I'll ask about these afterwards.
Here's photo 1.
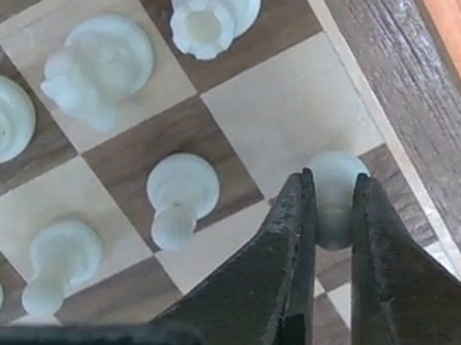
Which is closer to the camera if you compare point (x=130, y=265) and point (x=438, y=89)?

Point (x=438, y=89).

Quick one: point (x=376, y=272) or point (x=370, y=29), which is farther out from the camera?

Point (x=370, y=29).

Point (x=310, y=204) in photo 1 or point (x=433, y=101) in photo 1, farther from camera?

Point (x=433, y=101) in photo 1.

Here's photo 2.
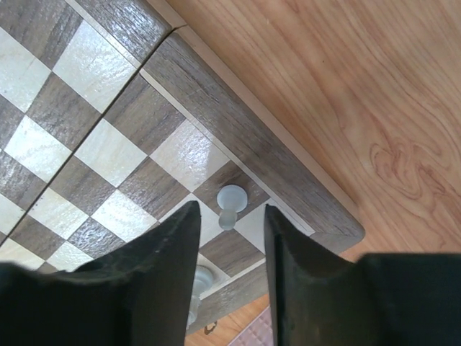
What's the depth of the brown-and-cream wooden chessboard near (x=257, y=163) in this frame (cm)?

15.3cm.

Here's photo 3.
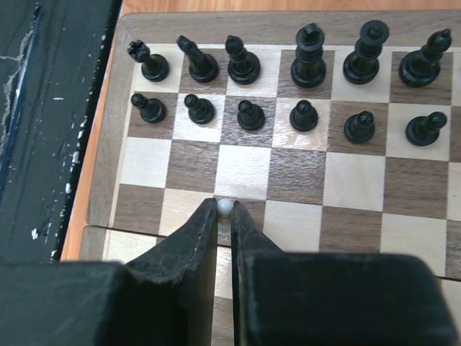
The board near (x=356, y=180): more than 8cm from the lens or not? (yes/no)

Yes.

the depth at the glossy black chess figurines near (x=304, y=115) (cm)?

16.3cm.

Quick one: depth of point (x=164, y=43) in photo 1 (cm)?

15.8cm.

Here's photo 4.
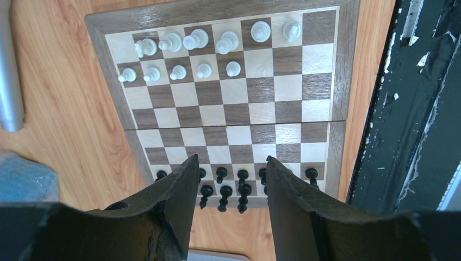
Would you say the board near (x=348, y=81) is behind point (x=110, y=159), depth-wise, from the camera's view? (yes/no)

No.

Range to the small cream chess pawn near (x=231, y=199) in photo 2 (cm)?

16.3cm.

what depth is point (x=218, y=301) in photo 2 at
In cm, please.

21.1cm.

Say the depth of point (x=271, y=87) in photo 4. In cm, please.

26.6cm.

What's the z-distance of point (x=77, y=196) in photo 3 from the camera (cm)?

23.0cm.

